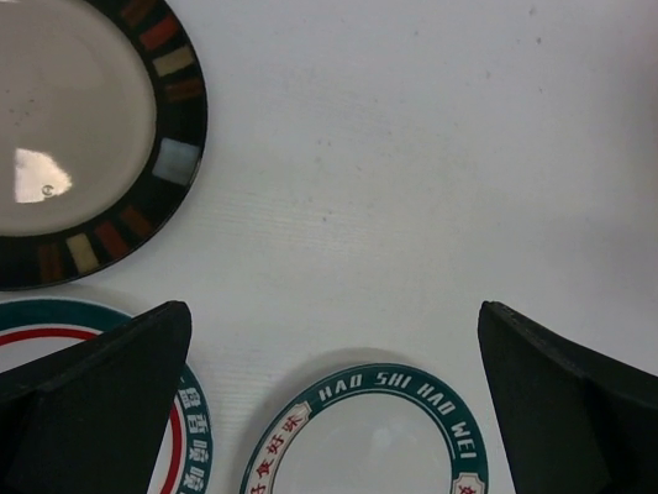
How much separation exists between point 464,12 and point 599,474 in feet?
1.377

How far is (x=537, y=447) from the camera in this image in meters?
0.102

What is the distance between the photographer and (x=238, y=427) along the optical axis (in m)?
0.337

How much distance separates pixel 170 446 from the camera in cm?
31.6

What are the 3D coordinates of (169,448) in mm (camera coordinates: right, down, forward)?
(-104, 132, 316)

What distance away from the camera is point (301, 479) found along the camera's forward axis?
343 mm

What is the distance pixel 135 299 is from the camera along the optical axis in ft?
1.054

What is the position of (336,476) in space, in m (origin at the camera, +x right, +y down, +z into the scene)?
(0.006, 0.169, 0.351)

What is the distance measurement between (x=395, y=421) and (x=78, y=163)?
0.937 ft

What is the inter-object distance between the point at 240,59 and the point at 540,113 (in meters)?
0.269

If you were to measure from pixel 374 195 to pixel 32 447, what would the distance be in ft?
1.048

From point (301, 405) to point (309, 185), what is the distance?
0.519 feet

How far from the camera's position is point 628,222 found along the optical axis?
0.459m

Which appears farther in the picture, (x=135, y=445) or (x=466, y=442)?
(x=466, y=442)

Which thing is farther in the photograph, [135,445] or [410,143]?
[410,143]

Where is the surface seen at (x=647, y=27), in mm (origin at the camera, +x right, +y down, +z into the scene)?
(327, -226, 480)

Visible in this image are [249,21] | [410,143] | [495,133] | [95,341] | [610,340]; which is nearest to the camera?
[95,341]

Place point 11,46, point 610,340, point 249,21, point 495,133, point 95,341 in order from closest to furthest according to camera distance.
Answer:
point 95,341 < point 11,46 < point 249,21 < point 495,133 < point 610,340

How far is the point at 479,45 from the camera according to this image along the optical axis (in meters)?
0.416

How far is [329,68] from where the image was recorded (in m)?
0.372

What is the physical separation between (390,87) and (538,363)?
0.325m

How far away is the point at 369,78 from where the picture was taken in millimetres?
382

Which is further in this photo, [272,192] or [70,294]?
[272,192]
